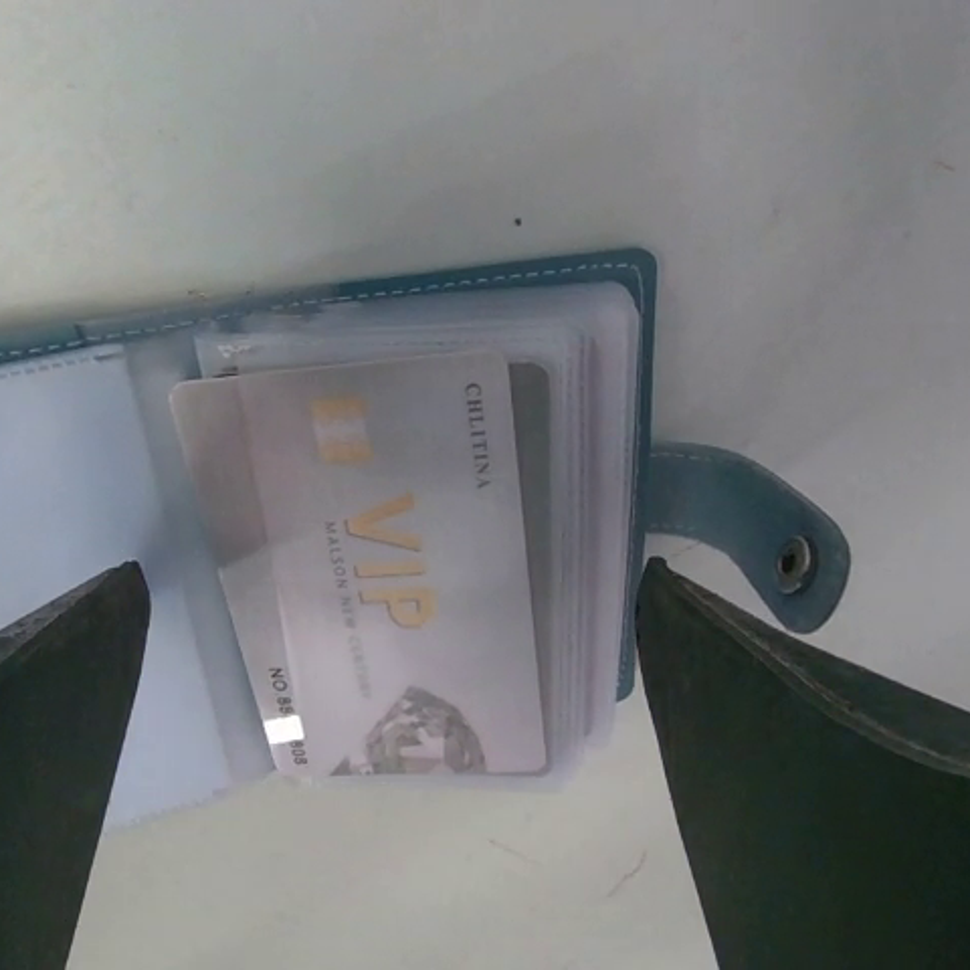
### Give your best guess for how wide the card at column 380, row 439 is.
About 4.4 centimeters.

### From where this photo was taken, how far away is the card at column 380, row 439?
Estimated at 13.8 centimeters.

